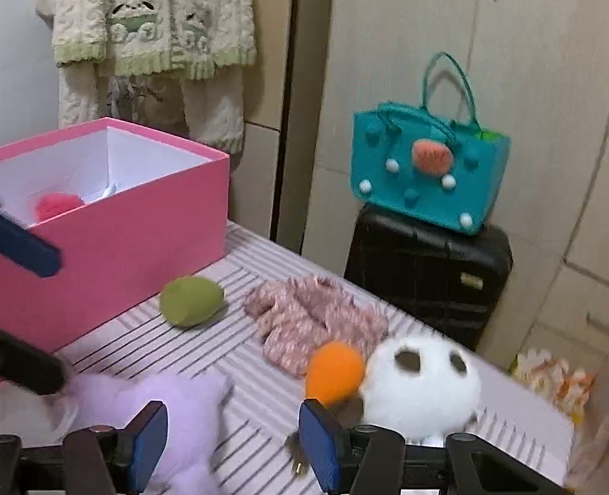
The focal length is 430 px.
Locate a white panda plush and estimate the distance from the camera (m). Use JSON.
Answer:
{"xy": [422, 387], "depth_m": 0.259}

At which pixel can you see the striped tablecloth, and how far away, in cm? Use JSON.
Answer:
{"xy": [238, 328], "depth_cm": 35.4}

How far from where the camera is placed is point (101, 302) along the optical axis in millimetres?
321

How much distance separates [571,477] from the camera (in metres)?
0.922

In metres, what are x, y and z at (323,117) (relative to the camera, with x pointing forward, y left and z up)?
(1.127, -0.057, 0.341)

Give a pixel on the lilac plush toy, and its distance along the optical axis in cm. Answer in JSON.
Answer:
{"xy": [179, 411], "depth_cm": 23.1}

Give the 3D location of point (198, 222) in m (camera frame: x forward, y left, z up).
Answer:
(0.389, 0.094, 0.024)

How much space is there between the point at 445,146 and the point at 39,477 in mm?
846

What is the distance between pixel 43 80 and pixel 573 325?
6.155 feet

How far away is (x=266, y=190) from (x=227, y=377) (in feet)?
3.890

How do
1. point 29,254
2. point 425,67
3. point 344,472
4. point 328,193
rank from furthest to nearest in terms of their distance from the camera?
1. point 328,193
2. point 425,67
3. point 29,254
4. point 344,472

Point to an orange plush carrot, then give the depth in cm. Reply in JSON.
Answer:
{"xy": [333, 370], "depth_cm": 29.2}

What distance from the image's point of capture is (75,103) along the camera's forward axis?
0.958 m

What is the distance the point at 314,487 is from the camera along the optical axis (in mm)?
239

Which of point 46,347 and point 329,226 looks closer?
point 46,347

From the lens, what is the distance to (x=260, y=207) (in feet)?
4.843

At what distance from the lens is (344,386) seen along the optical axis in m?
0.286

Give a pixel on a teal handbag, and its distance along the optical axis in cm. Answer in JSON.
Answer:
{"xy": [427, 175], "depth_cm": 86.7}

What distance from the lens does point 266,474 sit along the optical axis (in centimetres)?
24.1

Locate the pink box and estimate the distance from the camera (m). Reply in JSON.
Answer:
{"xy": [120, 234], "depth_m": 0.314}

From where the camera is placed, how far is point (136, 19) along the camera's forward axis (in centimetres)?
90.9

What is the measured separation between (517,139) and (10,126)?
62.98 inches
